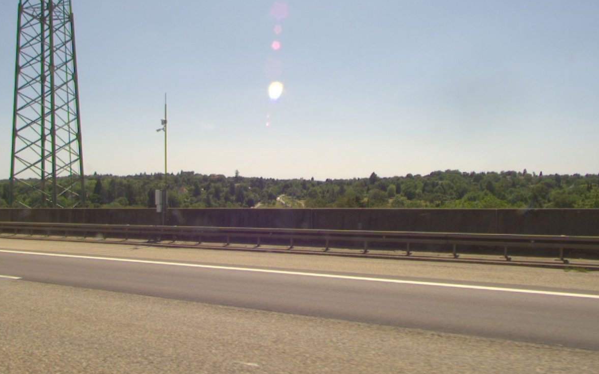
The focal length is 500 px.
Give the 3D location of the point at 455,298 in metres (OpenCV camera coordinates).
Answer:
(2.62, 1.82, 8.65)

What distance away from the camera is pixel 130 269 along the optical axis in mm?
11887

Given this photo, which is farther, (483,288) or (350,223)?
(350,223)

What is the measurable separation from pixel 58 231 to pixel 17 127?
4276 centimetres

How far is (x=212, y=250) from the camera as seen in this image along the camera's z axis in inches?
696

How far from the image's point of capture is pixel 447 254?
50.0 ft

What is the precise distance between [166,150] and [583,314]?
1648 cm

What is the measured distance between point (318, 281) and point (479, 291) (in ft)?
10.1

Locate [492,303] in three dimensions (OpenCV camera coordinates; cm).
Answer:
(309, 181, 831)

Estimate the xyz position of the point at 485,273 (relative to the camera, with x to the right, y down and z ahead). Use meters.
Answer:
(4.38, 1.98, 12.21)

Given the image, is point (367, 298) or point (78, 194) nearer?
point (367, 298)

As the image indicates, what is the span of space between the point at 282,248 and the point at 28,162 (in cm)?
5306

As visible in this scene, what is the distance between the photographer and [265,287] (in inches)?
373

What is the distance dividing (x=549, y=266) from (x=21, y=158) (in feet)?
207

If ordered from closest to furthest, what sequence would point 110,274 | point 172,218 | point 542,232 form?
point 110,274 < point 542,232 < point 172,218

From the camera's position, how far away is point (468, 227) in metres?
15.6

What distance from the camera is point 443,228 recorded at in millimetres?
15919

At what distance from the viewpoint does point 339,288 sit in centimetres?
950

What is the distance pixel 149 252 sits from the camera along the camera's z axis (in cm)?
1668

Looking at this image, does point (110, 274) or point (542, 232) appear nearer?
point (110, 274)

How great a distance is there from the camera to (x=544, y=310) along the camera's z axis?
25.6 ft

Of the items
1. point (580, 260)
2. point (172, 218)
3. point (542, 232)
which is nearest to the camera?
point (580, 260)

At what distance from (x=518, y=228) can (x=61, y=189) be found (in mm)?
62801
